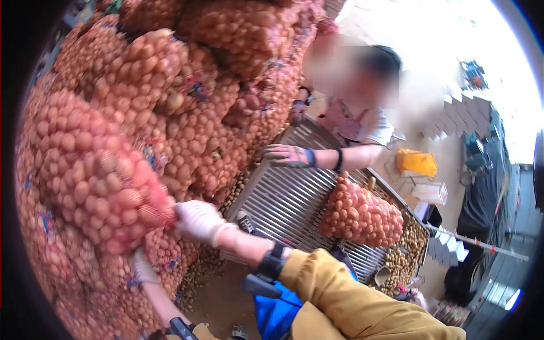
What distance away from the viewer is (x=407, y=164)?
1.852 m

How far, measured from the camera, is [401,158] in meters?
1.924

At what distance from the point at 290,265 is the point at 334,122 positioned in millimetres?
838

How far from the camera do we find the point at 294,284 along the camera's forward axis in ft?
0.780

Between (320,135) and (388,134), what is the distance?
538mm

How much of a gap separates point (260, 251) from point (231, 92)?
0.757 metres

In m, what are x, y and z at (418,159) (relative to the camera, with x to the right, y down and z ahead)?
(1.616, -0.125, 1.585)

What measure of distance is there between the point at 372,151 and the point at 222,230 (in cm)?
57.2

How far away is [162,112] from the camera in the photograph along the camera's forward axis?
1.852 feet

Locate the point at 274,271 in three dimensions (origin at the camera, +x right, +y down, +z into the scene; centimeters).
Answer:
(-1.2, 16.3, 24.7)

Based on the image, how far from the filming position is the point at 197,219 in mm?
272

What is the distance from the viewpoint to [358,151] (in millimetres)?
576

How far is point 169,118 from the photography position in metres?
0.615

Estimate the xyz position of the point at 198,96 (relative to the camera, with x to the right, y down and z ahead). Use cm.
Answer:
(-32.9, -29.3, 59.5)

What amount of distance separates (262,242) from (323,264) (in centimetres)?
10.9

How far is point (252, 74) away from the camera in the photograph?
747 mm

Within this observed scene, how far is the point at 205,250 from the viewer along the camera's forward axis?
1731mm

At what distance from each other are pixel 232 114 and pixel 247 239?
2.593 feet
